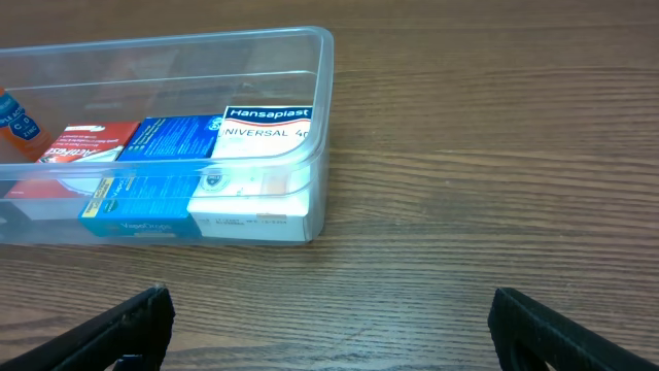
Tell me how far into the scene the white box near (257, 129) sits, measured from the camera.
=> 0.26 meters
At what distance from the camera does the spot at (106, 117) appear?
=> 0.31 meters
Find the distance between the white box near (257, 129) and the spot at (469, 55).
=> 0.26 meters
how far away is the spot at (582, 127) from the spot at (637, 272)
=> 0.13 meters
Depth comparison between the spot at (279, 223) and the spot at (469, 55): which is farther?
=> the spot at (469, 55)
